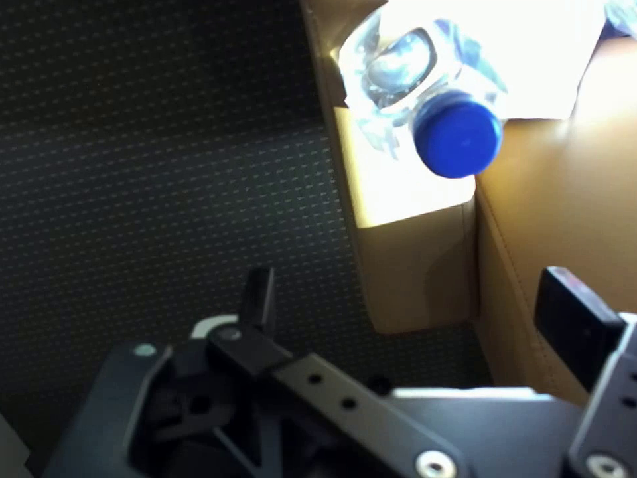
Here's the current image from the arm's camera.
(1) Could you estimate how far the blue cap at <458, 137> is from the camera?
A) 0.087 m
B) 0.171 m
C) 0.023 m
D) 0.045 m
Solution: B) 0.171 m
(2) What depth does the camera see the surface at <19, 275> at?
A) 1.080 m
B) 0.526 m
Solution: A) 1.080 m
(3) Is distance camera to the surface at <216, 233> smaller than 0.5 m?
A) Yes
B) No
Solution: B) No
